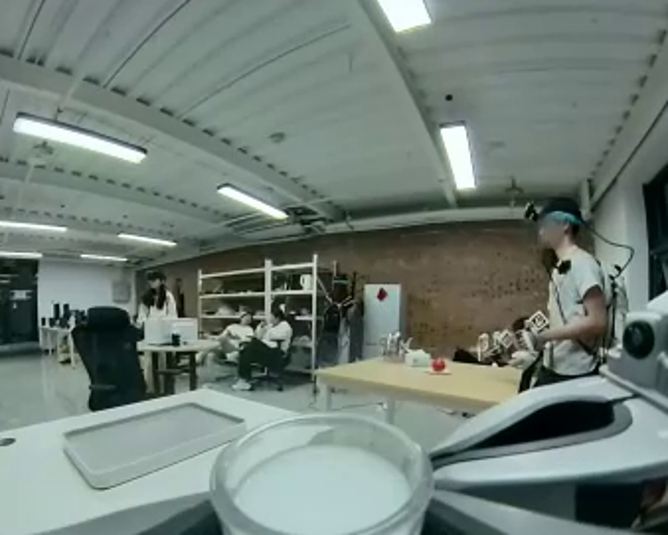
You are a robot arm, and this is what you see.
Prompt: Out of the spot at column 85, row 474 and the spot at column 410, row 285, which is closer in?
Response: the spot at column 85, row 474

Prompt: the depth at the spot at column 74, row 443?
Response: roughly 0.4m

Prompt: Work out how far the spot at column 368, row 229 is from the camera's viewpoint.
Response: roughly 4.1m

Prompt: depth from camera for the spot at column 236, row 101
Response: roughly 2.1m

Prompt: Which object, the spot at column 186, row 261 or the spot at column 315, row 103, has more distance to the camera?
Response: the spot at column 186, row 261

